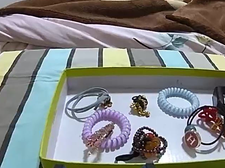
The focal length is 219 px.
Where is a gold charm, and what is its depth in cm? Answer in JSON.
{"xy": [139, 105], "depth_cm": 25.6}
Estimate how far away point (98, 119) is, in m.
0.250
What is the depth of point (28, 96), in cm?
29.3
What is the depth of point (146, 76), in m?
0.289
